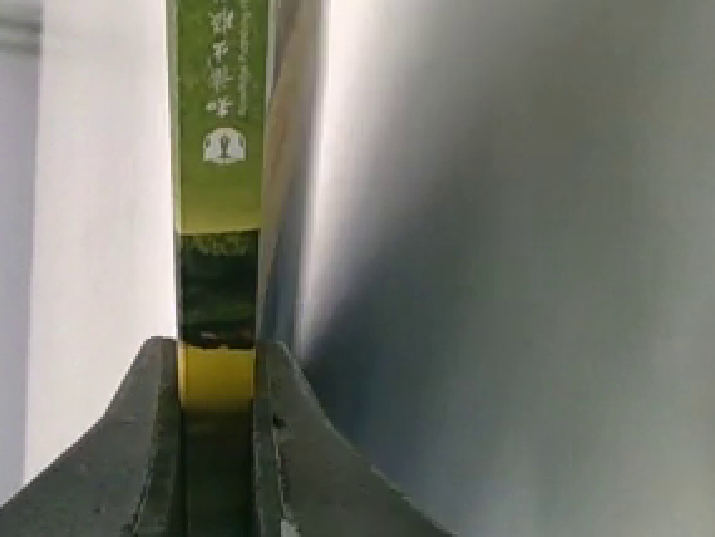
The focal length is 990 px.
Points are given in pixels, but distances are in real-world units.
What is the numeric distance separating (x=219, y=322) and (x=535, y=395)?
11.3 cm

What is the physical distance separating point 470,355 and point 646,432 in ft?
0.181

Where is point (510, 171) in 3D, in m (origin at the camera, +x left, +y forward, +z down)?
(-0.033, 0.221, -0.021)

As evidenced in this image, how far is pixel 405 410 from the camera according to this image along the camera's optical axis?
251 mm

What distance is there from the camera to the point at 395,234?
262 mm

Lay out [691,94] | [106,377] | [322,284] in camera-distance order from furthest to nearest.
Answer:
1. [106,377]
2. [322,284]
3. [691,94]

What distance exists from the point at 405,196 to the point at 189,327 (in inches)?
6.08

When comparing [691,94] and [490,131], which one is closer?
[691,94]

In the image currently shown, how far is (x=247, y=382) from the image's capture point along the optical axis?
0.387ft

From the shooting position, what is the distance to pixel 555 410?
20.3cm

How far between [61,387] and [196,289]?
0.523 meters

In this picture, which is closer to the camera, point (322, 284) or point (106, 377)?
point (322, 284)

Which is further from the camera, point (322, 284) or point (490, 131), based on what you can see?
point (322, 284)

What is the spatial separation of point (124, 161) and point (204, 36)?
1.419 feet

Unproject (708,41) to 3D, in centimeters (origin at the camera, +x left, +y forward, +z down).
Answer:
(-6.0, 17.6, -4.0)

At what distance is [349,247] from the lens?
0.927ft

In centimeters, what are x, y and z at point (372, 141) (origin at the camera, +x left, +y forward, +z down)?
(-0.4, 27.7, -3.6)

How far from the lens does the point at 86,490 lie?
0.285 ft

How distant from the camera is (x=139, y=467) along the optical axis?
3.65 inches

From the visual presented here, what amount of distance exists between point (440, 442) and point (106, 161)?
1.177ft

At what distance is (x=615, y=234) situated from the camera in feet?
0.629

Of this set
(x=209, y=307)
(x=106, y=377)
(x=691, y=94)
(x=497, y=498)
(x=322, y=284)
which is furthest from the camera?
(x=106, y=377)

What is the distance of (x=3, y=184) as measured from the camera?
77.8 centimetres
